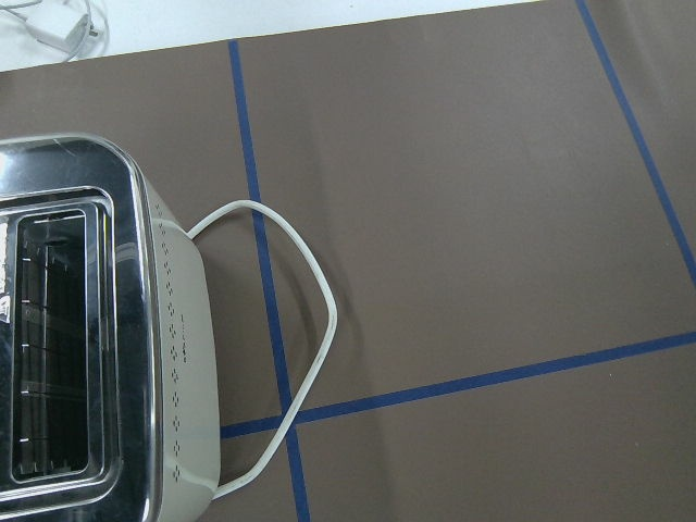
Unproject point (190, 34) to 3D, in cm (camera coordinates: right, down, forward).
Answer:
(-20.1, -29.2, 64.4)

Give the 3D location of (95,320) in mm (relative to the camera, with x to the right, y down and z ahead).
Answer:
(-133, 30, 265)

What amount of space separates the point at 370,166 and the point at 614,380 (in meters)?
0.300

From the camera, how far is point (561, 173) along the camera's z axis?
1.671 feet

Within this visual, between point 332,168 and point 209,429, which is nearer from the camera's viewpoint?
point 209,429

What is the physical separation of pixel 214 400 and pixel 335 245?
0.176 m

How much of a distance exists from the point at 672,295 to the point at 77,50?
0.727 m

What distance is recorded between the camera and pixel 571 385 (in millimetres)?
447

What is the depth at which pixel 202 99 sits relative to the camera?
1.708ft

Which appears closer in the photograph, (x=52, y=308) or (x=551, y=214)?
(x=52, y=308)

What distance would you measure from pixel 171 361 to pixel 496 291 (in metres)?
0.301

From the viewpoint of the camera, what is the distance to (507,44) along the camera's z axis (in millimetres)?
555

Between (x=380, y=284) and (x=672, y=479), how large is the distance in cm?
29.9

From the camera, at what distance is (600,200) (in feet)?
1.646

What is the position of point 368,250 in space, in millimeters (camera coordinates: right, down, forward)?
(19, -12, 478)

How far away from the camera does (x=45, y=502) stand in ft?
0.789

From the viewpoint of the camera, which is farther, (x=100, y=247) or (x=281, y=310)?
(x=281, y=310)

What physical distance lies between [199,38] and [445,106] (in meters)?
0.334

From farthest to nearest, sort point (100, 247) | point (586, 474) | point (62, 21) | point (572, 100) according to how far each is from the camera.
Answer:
1. point (62, 21)
2. point (572, 100)
3. point (586, 474)
4. point (100, 247)

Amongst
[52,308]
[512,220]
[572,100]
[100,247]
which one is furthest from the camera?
[572,100]

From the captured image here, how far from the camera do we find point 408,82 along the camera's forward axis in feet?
1.757

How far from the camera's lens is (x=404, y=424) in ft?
1.419

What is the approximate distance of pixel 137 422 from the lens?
0.253m
